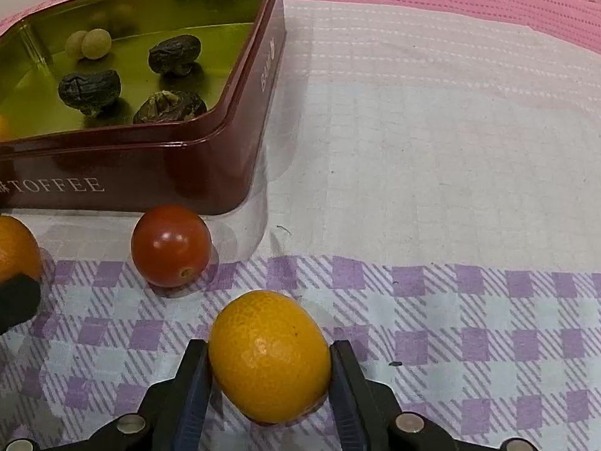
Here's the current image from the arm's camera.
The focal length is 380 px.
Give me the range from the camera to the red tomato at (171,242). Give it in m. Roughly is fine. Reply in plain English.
The range from the camera to the red tomato at (171,242) is 0.13 m.
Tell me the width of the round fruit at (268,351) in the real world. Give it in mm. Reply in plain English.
The round fruit at (268,351) has a width of 34 mm.
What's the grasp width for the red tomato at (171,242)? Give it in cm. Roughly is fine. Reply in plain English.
The real-world width of the red tomato at (171,242) is close to 3 cm.
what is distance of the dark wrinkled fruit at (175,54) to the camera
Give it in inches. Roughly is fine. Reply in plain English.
The dark wrinkled fruit at (175,54) lies at roughly 8 in from the camera.
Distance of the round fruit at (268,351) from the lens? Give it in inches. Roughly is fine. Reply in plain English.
The round fruit at (268,351) is at a depth of 4 in.
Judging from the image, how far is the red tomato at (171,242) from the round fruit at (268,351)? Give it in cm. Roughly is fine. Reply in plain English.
The round fruit at (268,351) lies at a distance from the red tomato at (171,242) of about 5 cm.
